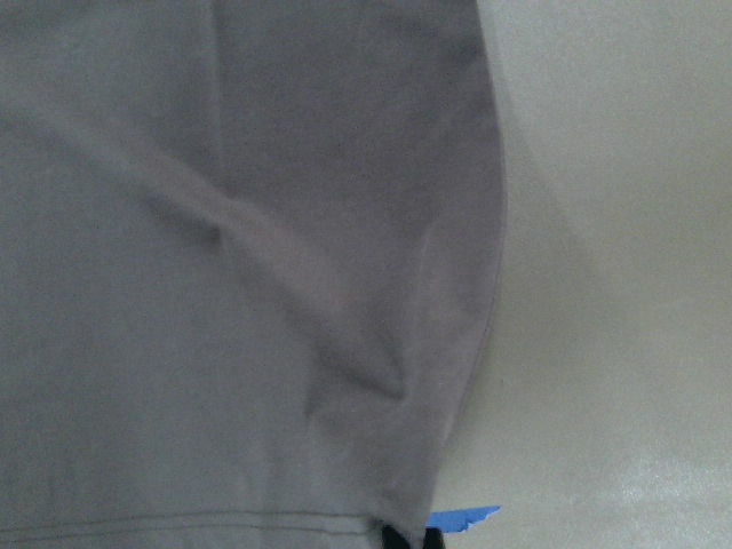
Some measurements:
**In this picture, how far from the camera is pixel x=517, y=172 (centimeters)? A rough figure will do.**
22 cm

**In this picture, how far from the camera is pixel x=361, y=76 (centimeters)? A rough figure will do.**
23 cm

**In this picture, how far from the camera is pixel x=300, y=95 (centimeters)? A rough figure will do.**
23 cm

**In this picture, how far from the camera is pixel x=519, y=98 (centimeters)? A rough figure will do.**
22 cm

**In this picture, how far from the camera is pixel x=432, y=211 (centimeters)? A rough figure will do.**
22 cm

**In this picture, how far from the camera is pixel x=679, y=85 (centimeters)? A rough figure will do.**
20 cm

